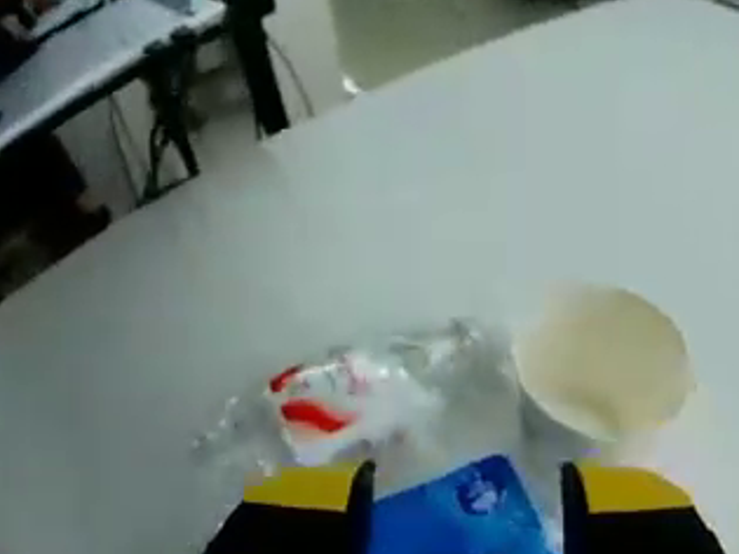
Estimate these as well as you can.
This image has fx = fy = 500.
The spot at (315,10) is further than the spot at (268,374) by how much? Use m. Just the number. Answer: 1.354
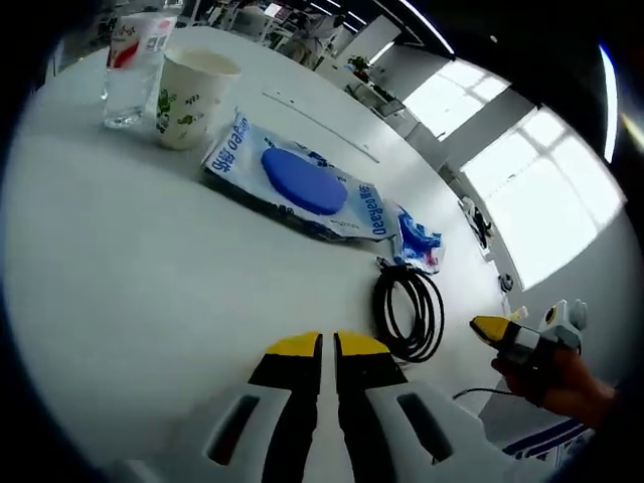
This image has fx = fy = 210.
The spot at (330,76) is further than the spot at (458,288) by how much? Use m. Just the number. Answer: 1.935
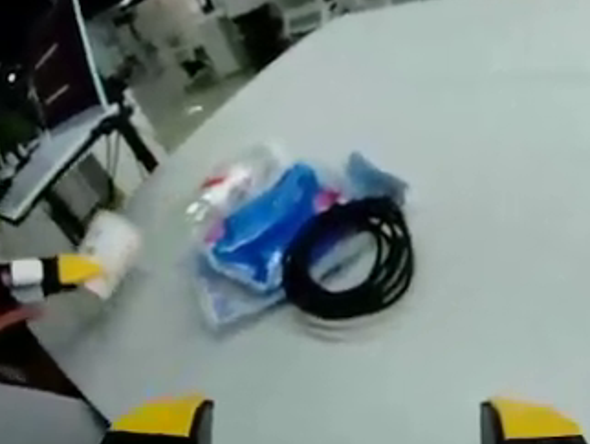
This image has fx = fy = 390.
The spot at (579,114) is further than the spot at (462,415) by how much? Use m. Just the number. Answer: 0.140
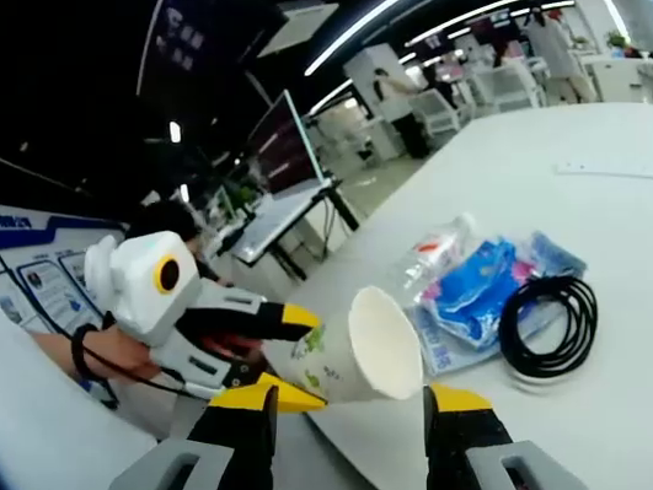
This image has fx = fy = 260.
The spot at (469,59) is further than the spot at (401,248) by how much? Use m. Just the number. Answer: 1.917
